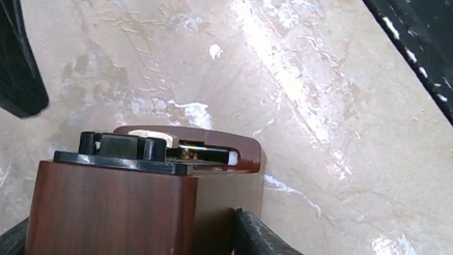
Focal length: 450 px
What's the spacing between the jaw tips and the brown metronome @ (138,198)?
About 2.1in straight-line.
